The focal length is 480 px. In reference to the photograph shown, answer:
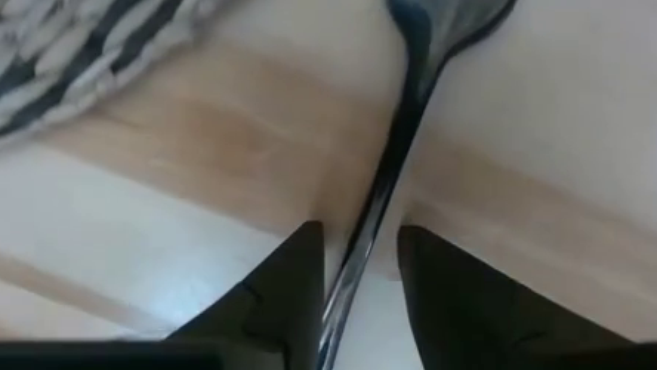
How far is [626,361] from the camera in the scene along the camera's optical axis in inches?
1.60

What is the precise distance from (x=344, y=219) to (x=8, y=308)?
0.300 feet

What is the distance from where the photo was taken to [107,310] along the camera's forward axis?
12.2 centimetres

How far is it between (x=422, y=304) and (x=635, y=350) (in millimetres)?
52

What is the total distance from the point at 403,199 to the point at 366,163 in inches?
0.49

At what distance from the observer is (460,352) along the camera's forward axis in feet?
0.246

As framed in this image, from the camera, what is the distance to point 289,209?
0.108 m

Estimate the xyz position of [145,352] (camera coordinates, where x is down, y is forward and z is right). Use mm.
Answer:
(12, 35, -13)

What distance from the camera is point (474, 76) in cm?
9.7

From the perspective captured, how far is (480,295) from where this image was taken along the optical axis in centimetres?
7.1

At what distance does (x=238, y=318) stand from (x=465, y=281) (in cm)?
3.6

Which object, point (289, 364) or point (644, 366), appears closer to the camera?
point (644, 366)

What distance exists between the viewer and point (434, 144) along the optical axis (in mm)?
102

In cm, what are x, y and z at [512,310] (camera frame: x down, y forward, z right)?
(1.7, 6.7, 2.5)

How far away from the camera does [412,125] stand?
100 millimetres

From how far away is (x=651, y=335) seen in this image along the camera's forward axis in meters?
0.116

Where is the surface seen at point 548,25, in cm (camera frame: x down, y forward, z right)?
(-3.1, 9.2, 4.3)

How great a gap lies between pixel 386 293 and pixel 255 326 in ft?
0.197

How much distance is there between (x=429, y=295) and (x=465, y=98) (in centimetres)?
4.1
